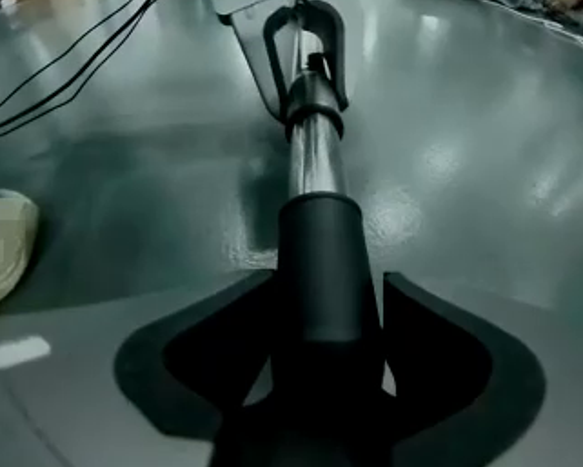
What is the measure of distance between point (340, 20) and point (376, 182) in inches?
5.70

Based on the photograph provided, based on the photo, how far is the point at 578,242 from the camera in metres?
0.17

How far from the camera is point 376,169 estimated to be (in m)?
0.24

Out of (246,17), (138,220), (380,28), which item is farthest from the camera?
(380,28)

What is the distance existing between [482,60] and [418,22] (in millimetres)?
221

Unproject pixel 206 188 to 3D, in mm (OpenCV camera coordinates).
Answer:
(-74, -36, 234)

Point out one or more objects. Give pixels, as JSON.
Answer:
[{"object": "chrome tube", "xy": [311, 160]}]

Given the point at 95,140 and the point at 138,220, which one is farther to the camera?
the point at 95,140

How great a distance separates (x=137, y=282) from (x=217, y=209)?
7.9 centimetres

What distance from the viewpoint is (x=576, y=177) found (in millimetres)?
206

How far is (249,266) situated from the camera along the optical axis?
0.19m

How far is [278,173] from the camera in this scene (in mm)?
239

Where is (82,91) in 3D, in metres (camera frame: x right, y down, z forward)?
(-0.333, -0.189, 0.341)

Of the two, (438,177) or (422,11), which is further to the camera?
(422,11)

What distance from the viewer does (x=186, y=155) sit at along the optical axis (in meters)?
0.26

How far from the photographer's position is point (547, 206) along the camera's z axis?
19.5cm

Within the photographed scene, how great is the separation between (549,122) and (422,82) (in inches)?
7.70

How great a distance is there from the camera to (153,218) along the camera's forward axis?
219 millimetres
